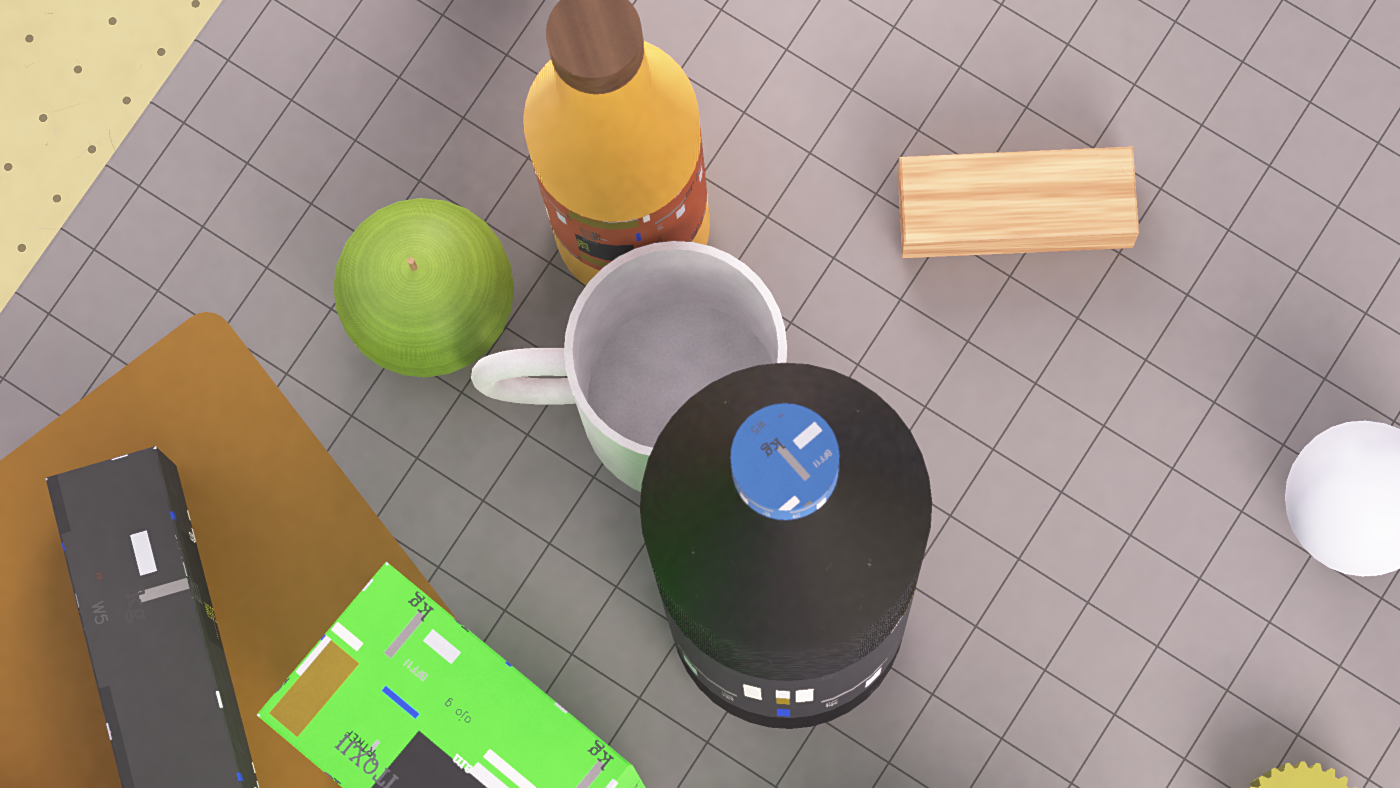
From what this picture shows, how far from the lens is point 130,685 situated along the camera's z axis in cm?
112.0

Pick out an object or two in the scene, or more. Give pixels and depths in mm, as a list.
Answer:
- bottle (614, 138): 1020 mm
- mug (645, 347): 1178 mm

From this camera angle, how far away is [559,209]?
3.565ft

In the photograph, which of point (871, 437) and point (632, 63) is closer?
point (871, 437)

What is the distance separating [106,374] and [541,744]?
0.292 m

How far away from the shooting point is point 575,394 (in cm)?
109.0

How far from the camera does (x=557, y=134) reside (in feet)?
3.380

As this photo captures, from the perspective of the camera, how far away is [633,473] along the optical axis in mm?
1135

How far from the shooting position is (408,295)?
1127 millimetres

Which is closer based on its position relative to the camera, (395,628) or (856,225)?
(395,628)

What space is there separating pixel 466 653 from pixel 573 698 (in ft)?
0.550

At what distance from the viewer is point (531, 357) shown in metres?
1.104

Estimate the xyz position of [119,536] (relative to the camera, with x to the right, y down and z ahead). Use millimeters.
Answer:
(-212, 52, 1131)

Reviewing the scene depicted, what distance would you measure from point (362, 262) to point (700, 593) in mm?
272

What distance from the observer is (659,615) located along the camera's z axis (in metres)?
1.161

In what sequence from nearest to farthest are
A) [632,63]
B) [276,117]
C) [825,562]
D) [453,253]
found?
[825,562]
[632,63]
[453,253]
[276,117]

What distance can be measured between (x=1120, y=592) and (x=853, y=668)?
0.180 meters

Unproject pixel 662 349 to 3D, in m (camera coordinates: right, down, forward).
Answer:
(-0.014, -0.017, 1.178)
